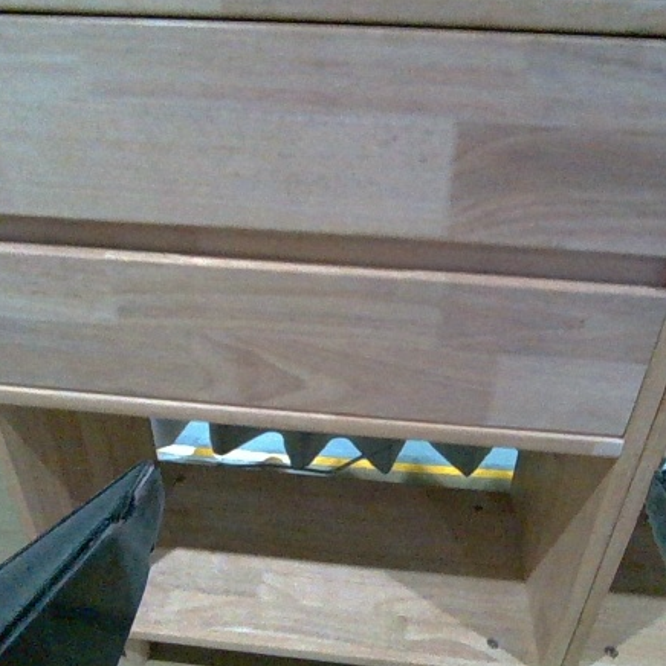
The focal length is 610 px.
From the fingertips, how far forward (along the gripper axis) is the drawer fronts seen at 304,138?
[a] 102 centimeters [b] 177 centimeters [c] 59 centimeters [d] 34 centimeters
d
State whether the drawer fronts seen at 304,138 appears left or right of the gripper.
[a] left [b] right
a
